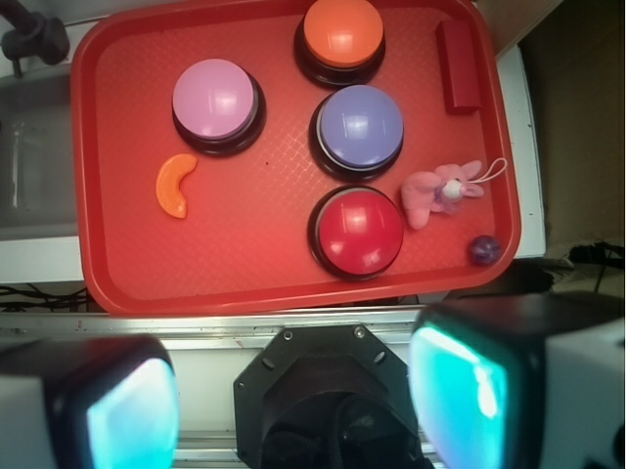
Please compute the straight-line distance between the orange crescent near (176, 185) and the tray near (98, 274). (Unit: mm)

109

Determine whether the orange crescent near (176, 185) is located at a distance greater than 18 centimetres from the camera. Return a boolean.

True

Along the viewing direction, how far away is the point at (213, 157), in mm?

303

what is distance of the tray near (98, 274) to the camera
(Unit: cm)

28.8

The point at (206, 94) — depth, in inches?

10.6

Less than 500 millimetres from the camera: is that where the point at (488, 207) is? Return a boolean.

True

